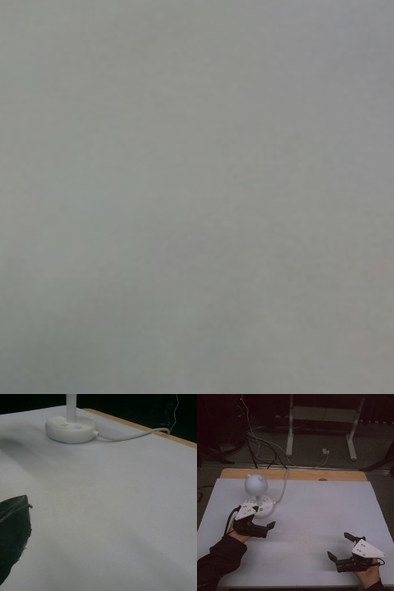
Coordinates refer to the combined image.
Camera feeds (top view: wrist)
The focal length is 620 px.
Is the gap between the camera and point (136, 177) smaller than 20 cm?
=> No.
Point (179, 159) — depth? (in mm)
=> 281 mm.
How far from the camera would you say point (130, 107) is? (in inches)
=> 11.8 in.
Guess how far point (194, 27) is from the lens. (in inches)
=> 14.1 in.
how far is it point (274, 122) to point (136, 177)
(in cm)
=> 8.1 cm.
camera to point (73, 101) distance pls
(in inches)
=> 11.6 in.
